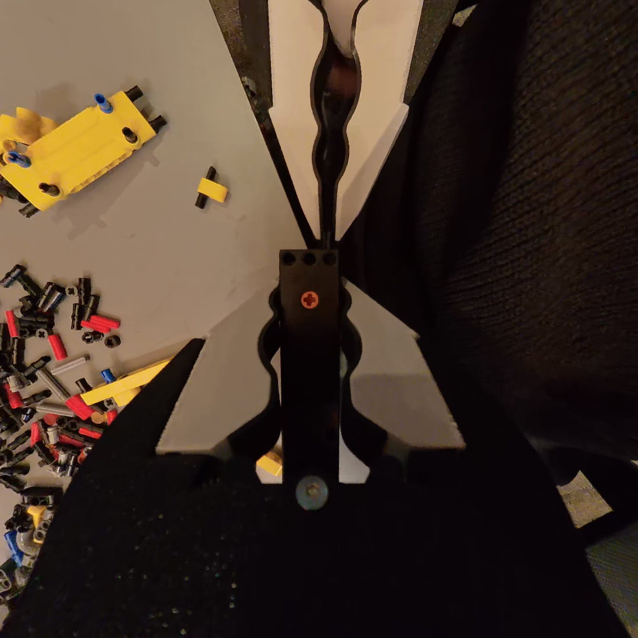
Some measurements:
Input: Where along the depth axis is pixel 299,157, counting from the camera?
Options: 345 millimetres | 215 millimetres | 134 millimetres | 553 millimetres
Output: 134 millimetres
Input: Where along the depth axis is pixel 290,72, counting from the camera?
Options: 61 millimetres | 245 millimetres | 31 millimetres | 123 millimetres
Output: 123 millimetres
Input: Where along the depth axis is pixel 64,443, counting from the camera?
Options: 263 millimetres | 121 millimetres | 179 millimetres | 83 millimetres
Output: 179 millimetres
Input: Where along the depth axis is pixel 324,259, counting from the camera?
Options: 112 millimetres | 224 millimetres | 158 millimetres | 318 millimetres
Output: 112 millimetres
